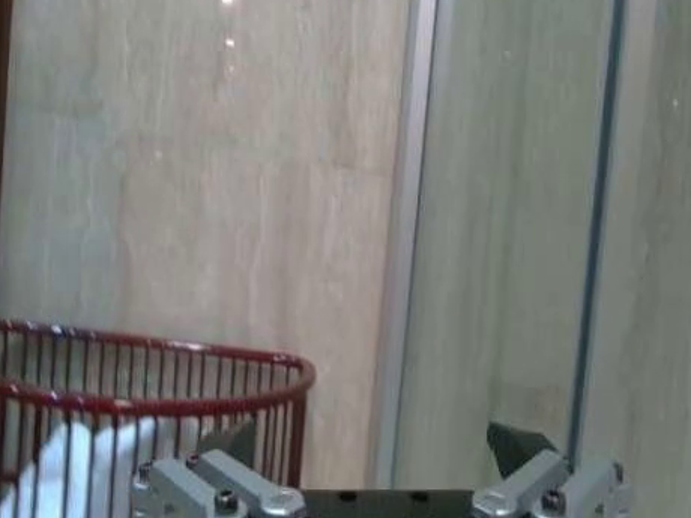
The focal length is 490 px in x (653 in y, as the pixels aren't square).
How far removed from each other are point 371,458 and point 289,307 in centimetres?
19.3

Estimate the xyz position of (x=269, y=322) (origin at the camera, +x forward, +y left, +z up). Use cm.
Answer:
(66.4, 10.3, -6.5)

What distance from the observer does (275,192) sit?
663 mm

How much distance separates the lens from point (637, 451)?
28.7 centimetres

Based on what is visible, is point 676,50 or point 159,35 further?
point 159,35

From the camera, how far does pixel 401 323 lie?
654mm

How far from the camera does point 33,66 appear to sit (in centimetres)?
60.1

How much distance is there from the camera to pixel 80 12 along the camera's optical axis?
0.610 metres

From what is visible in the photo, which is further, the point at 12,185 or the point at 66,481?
the point at 12,185

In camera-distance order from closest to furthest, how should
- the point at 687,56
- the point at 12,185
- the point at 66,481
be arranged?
the point at 687,56 < the point at 66,481 < the point at 12,185

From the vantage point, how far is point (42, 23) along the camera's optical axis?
602mm

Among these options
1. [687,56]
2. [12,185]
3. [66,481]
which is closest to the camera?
[687,56]

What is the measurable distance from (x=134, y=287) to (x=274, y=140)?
232mm

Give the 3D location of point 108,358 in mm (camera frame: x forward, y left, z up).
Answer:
(610, 298, -94)

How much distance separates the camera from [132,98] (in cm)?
62.3

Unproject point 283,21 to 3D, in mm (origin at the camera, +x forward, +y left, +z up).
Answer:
(662, 84, 239)

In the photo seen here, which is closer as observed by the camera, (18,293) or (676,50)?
(676,50)

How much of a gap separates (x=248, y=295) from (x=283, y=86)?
217 mm

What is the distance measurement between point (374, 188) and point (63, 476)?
1.488ft

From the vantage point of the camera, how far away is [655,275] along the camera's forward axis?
0.290 metres

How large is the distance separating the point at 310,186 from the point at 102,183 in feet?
0.868

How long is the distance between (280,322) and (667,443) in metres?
0.479

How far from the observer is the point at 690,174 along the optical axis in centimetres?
28.1
